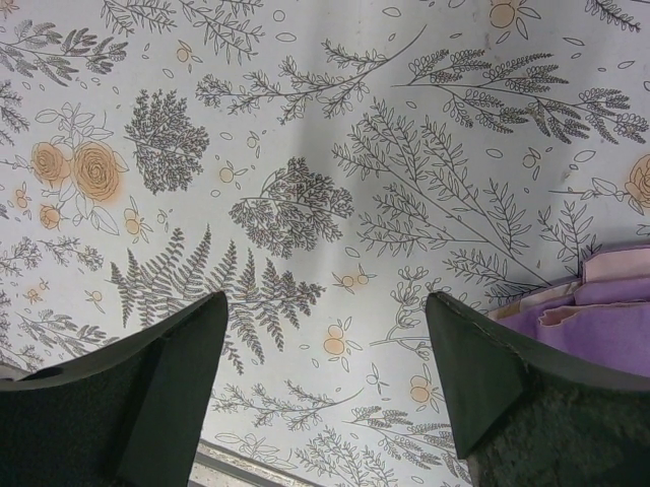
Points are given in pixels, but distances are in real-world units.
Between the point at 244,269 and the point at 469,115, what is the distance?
0.154m

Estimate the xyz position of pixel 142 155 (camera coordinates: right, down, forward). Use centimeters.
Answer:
(-11.7, -5.8, 24.9)

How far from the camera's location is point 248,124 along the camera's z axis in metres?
0.225

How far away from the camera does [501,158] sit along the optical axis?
0.633 ft

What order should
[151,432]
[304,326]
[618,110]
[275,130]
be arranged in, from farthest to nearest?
[304,326] > [275,130] > [618,110] > [151,432]

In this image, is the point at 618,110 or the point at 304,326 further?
the point at 304,326

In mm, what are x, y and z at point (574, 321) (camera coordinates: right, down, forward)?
(113, 34, 181)

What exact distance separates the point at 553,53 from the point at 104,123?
25.6 cm

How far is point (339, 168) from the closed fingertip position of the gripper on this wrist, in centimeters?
9.1

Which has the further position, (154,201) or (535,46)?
(154,201)

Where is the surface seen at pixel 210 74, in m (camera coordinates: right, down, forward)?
(-0.067, -0.099, 0.224)

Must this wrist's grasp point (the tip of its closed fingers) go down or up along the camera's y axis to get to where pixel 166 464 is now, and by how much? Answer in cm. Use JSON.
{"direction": "down", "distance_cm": 3.4}

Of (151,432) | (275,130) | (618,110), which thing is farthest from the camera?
(275,130)

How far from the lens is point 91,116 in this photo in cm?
25.3

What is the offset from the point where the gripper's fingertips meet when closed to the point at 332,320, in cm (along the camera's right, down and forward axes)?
(0.3, 2.5, 9.0)

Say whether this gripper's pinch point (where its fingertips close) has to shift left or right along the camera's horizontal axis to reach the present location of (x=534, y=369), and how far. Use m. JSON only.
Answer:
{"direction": "right", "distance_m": 0.040}

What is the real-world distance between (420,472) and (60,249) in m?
0.292

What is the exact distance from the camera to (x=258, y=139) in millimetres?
226

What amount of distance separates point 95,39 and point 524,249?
276mm

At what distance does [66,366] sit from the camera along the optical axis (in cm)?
8.1

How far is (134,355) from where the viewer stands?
8.6 cm

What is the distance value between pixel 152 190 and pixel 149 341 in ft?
0.599

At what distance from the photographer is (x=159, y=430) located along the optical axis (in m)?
0.092

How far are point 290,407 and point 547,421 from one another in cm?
21.8

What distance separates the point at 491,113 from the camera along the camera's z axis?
19.0 cm

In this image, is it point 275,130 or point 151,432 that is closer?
point 151,432

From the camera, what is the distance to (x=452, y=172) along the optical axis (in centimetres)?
20.1
